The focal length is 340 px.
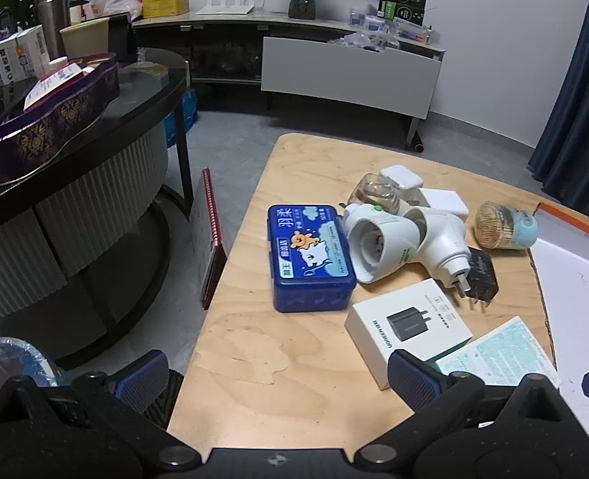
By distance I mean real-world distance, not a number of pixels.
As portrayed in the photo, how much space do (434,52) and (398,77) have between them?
0.21m

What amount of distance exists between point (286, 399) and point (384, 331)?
3.05 inches

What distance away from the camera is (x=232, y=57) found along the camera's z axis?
1221 millimetres

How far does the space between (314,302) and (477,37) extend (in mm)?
1646

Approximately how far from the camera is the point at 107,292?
66.7 centimetres

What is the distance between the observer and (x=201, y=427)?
179 mm

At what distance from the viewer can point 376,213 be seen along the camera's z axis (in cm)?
26.8

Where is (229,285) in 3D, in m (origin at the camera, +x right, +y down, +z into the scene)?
(-0.050, 0.035, 0.262)

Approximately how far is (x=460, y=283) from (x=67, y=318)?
0.73 meters

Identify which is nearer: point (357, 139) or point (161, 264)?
point (161, 264)

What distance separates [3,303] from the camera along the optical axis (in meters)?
0.34

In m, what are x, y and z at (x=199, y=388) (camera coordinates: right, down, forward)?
(-0.061, 0.094, 0.198)

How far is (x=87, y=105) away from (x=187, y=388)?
31.6 centimetres

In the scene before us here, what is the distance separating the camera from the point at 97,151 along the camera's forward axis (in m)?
0.32

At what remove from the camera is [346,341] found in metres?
0.23

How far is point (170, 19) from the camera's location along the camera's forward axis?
110.9cm

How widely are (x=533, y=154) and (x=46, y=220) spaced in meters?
1.92

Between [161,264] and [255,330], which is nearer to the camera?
[255,330]

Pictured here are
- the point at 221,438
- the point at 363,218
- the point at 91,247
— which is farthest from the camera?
the point at 91,247

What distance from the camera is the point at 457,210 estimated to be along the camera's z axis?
33.1 cm

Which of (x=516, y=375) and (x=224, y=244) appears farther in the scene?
(x=224, y=244)

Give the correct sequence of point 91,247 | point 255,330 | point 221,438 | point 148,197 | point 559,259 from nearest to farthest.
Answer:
point 221,438 → point 255,330 → point 559,259 → point 91,247 → point 148,197

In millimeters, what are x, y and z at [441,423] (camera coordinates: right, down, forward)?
(36, 43, 69)
